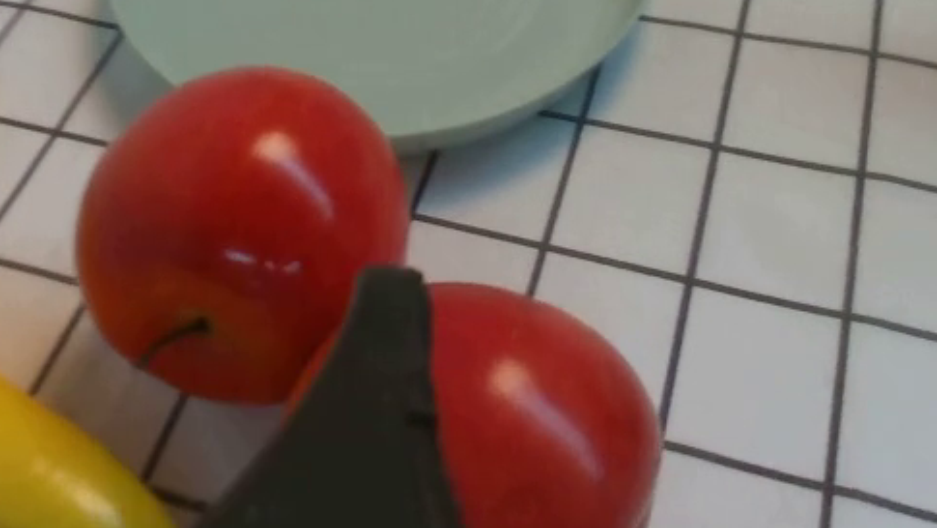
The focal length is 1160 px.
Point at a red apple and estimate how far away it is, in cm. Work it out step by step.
Pixel: (236, 211)
Opposite edges: (126, 355), (346, 98)
Apparent size = √((346 − 126)² + (355 − 98)²) = 338 px
Physical size ≈ 7.6 cm
Depth = focal length × physical size / apparent size = 1160 × 7.6 / 338 = 26.1 cm
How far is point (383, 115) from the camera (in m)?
0.34
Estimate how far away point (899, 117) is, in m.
0.33
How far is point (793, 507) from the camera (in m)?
0.27
